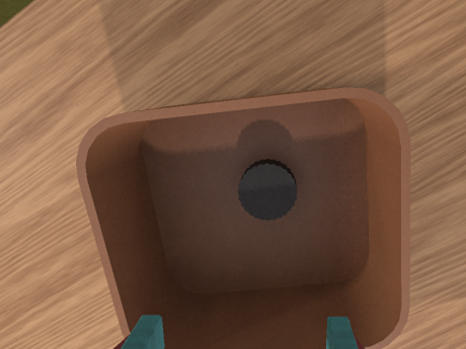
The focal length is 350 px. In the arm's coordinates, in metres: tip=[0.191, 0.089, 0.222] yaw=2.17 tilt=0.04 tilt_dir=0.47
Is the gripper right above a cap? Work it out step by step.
Cap: at (267, 189)
Going straight down, the gripper lands at: (264, 195)
Gap right in the image ≈ 0.003 m
Gap up in the image ≈ 0.004 m
Image right, in the arm's axes = (cos(yaw), sin(yaw)) = (cos(2.17), sin(2.17)) = (-0.564, 0.826)
Image up, in the arm's axes = (-sin(yaw), cos(yaw)) = (-0.826, -0.564)
Move = gap right × image right + gap up × image up = 0.003 × (-0.564, 0.826) + 0.004 × (-0.826, -0.564) = (-0.005, 0.000) m
New position = tip + move = (0.191, 0.089) + (-0.005, 0.000) = (0.186, 0.089) m
Distance to move = √((-0.005)² + 0.000²) = 0.005 m
Lined up (within 0.02 m)? 0.005 < 0.02, so yes
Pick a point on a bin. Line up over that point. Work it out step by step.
Bin: at (240, 260)
Going straight down, the gripper lands at: (264, 195)
Gap right in the image ≈ -0.020 m
Gap up in the image ≈ -0.061 m
Image right, in the arm's axes = (cos(yaw), sin(yaw)) = (cos(2.17), sin(2.17)) = (-0.564, 0.826)
Image up, in the arm's axes = (-sin(yaw), cos(yaw)) = (-0.826, -0.564)
Move = gap right × image right + gap up × image up = -0.020 × (-0.564, 0.826) + (-0.061) × (-0.826, -0.564) = (0.062, 0.018) m
New position = tip + move = (0.191, 0.089) + (0.062, 0.018) = (0.253, 0.107) m
Distance to move = √(0.062² + 0.018²) = 0.065 m
Lined up already (within 0.02 m)? 0.065 ≥ 0.02, so no
